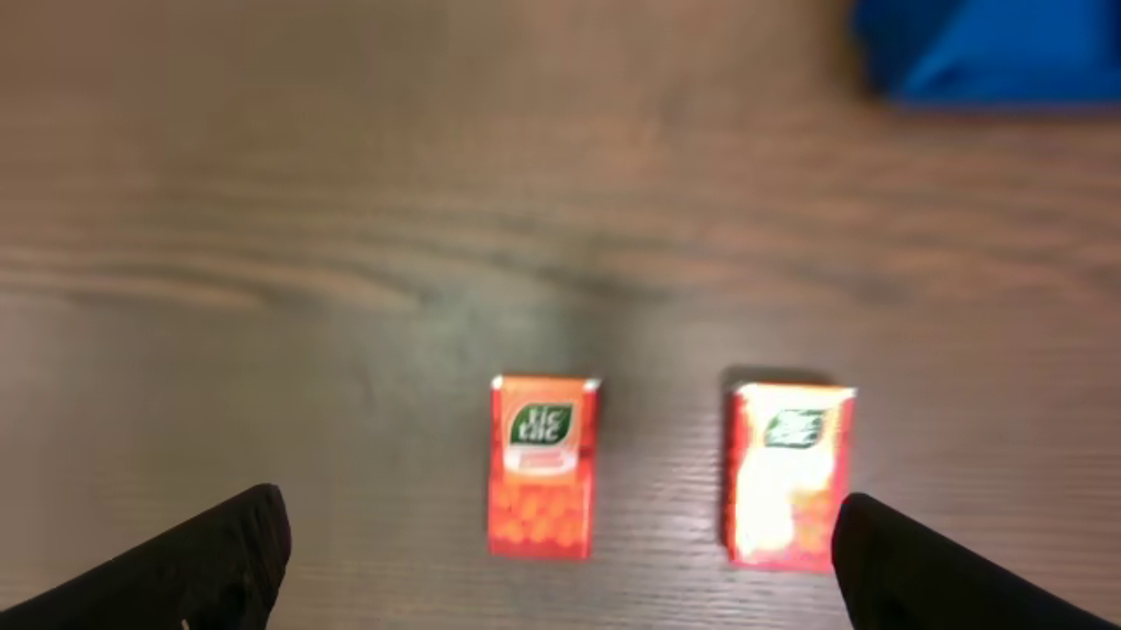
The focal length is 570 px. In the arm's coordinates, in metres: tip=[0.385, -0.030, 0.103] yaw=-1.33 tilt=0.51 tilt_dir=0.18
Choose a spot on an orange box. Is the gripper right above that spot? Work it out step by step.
Orange box: at (543, 405)
Where the gripper would land: (557, 433)
Error right in the picture: about -0.005 m
Error up in the picture: about 0.009 m
Picture right, in the arm's axes = (cos(yaw), sin(yaw)) = (cos(-1.33), sin(-1.33)) = (0.238, -0.971)
Picture up, in the arm's axes = (-sin(yaw), cos(yaw)) = (0.971, 0.238)
Move = error right * picture right + error up * picture up = -0.005 * (0.238, -0.971) + 0.009 * (0.971, 0.238) = (0.008, 0.007) m
Target = tip + move = (0.385, -0.030) + (0.008, 0.007) = (0.393, -0.023) m
Length of the move = sqrt(0.008^2 + 0.007^2) = 0.011 m
Lined up (within 0.02 m)? 0.011 < 0.02, so yes
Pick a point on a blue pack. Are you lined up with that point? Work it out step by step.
Blue pack: at (955, 51)
Where the gripper would land: (557, 433)
Error right in the picture: about 0.121 m
Error up in the picture: about 0.123 m
Picture right, in the arm's axes = (cos(yaw), sin(yaw)) = (cos(-1.33), sin(-1.33)) = (0.238, -0.971)
Picture up, in the arm's axes = (-sin(yaw), cos(yaw)) = (0.971, 0.238)
Move = error right * picture right + error up * picture up = 0.121 * (0.238, -0.971) + 0.123 * (0.971, 0.238) = (0.148, -0.088) m
Target = tip + move = (0.385, -0.030) + (0.148, -0.088) = (0.533, -0.118) m
Length of the move = sqrt(0.148^2 + (-0.088)^2) = 0.172 m
Lined up (within 0.02 m)? 0.172 >= 0.02, so no
